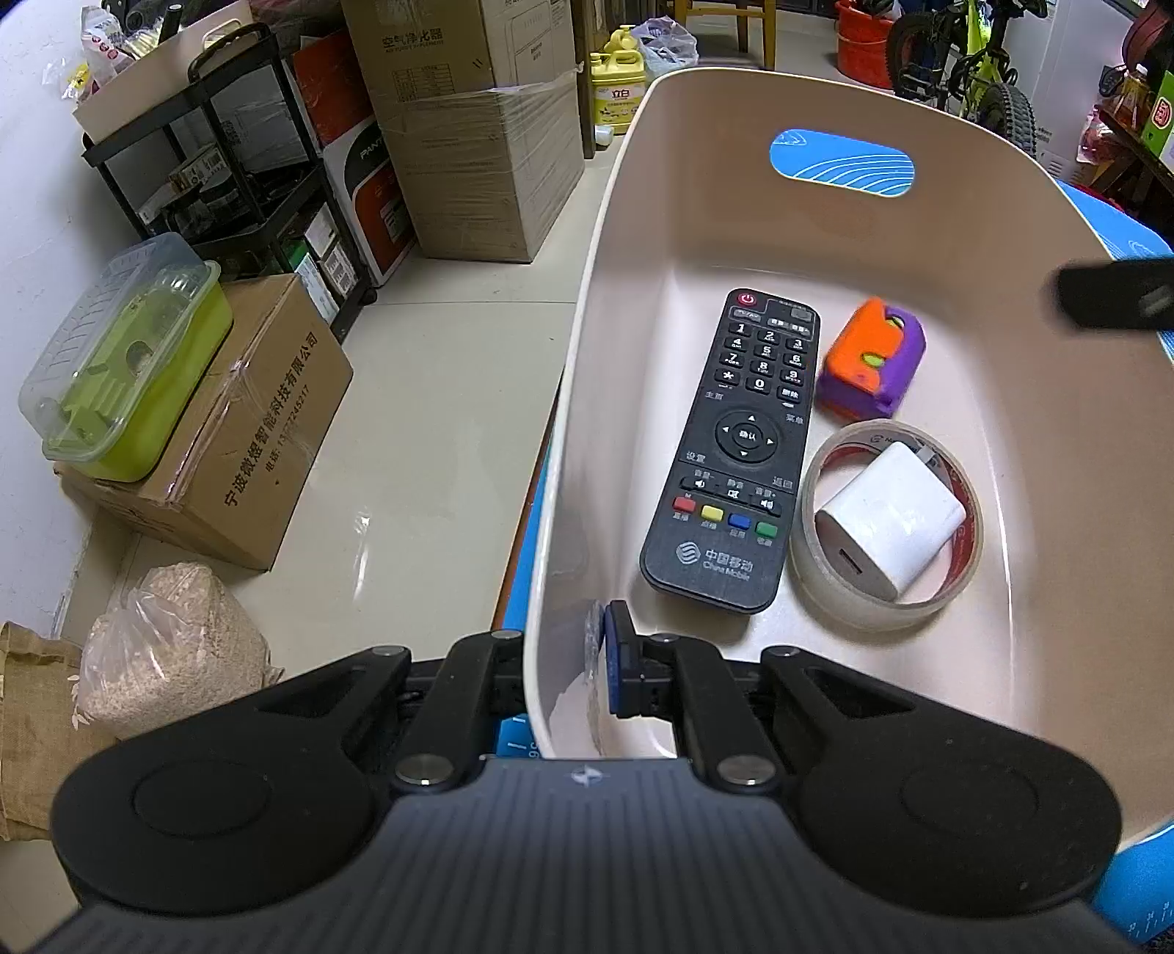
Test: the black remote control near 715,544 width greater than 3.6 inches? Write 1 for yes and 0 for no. 0
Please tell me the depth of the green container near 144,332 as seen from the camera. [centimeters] 53.8 centimeters, roughly.
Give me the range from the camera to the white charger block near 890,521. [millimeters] Around 182 millimeters.
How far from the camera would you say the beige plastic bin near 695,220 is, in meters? Approximately 0.266 meters.
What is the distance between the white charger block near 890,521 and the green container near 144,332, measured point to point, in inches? About 32.6 inches apart.
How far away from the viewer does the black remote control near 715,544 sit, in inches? Estimated at 7.3 inches.
